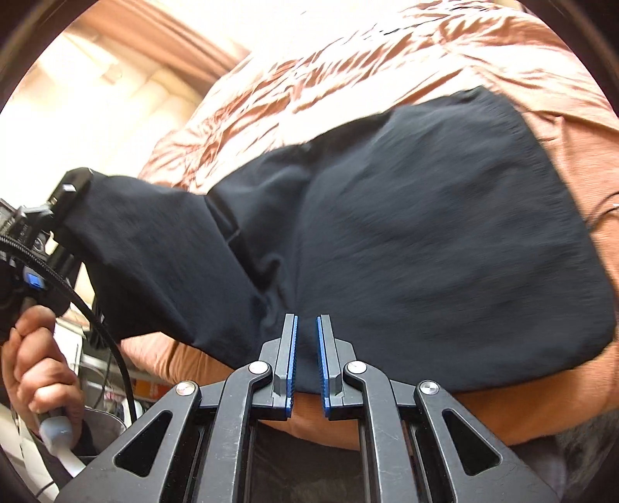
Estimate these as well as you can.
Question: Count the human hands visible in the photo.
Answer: One human hand is visible, at the left edge.

Question: how far between point (328, 371) and the brown bedsheet @ (348, 70)
Answer: 52.7 cm.

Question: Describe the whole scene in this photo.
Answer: A dark piece of fabric is spread over a wrinkled orange-brown sheet, with its left end lifted by a second device at the left side. A person's hand grips that device, which has a black cable attached. Another gripper with two dark jaws reaches in from the bottom, and a bright area and a curtain-like cloth are in the upper left background.

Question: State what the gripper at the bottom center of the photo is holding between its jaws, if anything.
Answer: The gripper at the bottom center has nothing between its open jaws.

Question: Estimate the distance from the camera to point (137, 125).
Answer: 110.5 cm.

